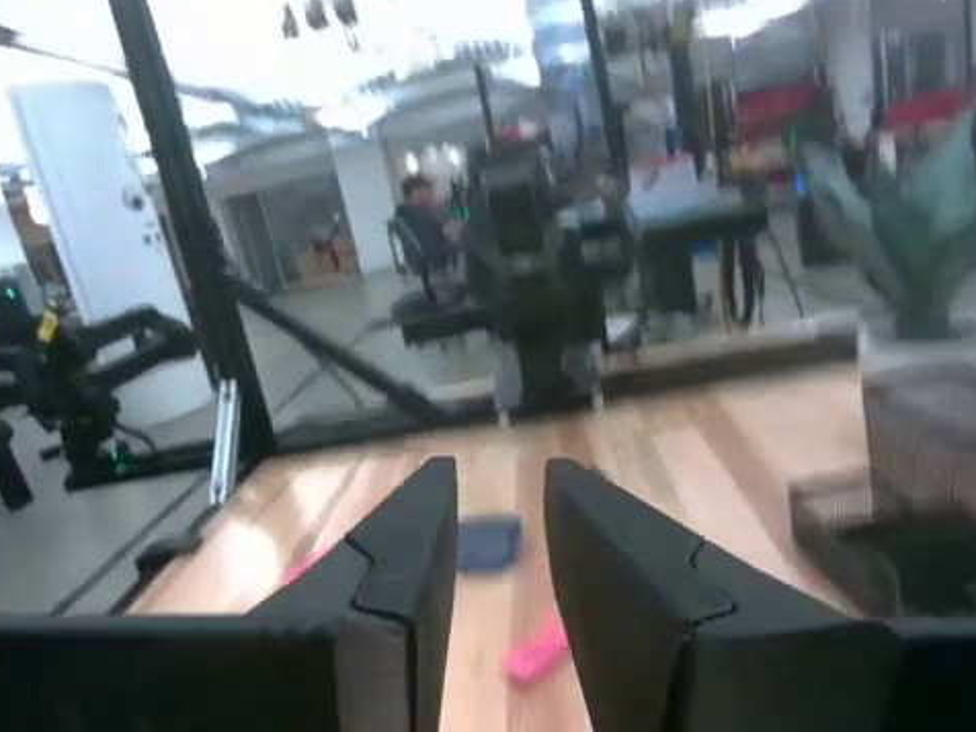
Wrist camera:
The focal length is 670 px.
Q1. If I want the jaws centered on the pink eraser seen at 544,651 vertically in the wrist view, how far up or down do I go?
A1. 0.229 metres down.

Q2. How far do I need to slide sideways to line up with the pink eraser seen at 544,651?
A2. 0.050 metres right.

Q3. How much more forward travel do the fingers need to be level with the pink eraser seen at 544,651?
A3. 0.201 metres.

